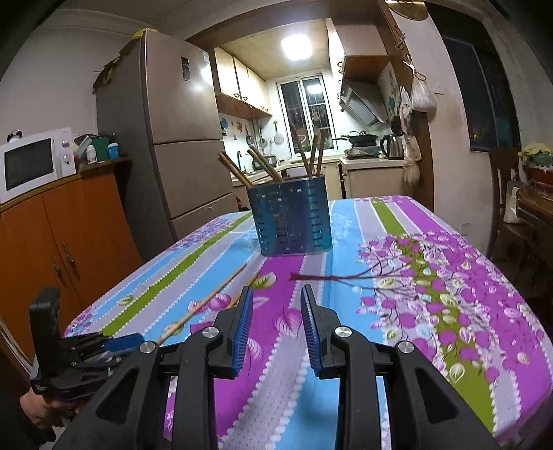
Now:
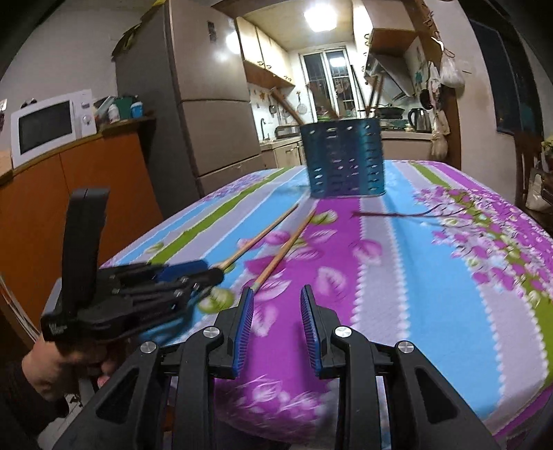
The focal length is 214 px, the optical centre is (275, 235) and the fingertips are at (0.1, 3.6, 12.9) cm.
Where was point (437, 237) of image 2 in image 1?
[363, 305]
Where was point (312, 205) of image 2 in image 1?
[258, 265]
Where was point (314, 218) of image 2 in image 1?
[255, 281]
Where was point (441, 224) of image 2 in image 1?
[374, 287]
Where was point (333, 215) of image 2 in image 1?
[272, 279]
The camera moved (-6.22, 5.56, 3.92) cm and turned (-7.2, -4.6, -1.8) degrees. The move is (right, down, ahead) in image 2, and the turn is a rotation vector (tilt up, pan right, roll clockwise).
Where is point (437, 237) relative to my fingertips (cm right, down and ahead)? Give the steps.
Match in image 1: (363, 305)
Lens distortion: too large to triangulate
Estimated depth ~ 19.2 cm
Right of the camera ~ 18.5 cm
Down from the camera ~ 0.2 cm
Offset = (right, down, depth) - fingertips = (18.5, 0.2, 19.2) - (0.1, 3.6, 12.9) = (18.4, -3.4, 6.3) cm
Between the fingers? no
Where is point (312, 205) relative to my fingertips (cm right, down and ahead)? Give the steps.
Match in image 1: (258, 265)
Lens distortion: small
Corrected for the turn = (258, 265) rotated by (7.2, 4.6, 1.8) degrees = (275, 238)
Parallax in x = 275 - 312 = -37 px
Pixels from centre = 275 - 275 = 0 px
Depth = (focal length * move right - pixels from centre * move ahead) / parallax = (214 * (-6.22) - 0 * 3.92) / (-37) = (-1331.08 - 0) / (-37) = -1331.08 / (-37) = 36.0 cm
Right of the camera = (x - centre x) * depth / focal length = (312 - 275) * 36.0 / 214 = 6.2 cm
Down from the camera = (y - centre y) * depth / focal length = (205 - 235) * 36.0 / 214 = -5.0 cm
Offset = (right, down, depth) - fingertips = (6.2, -5.0, 36.0) - (0.1, 3.6, 12.9) = (6.1, -8.6, 23.1) cm
Between the fingers? no
